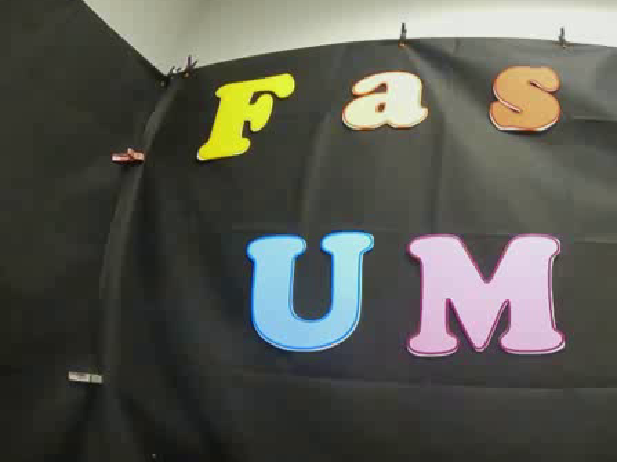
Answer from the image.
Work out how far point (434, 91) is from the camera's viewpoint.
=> 133.1 centimetres.
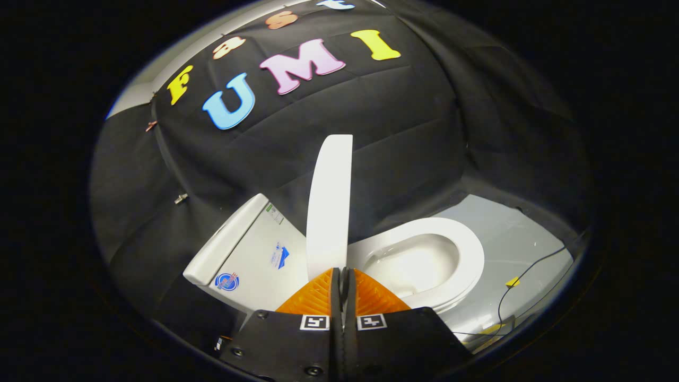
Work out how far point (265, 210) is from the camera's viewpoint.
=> 49.1 centimetres.
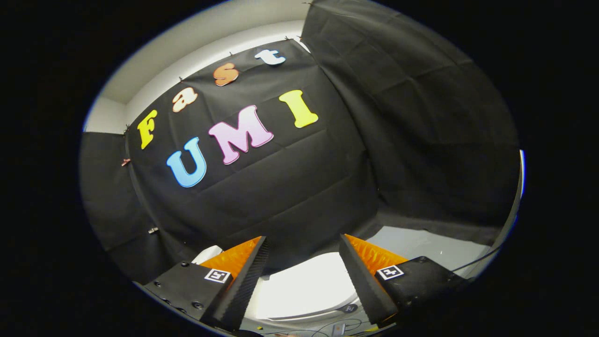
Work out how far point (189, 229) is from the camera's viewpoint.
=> 85.0 centimetres.
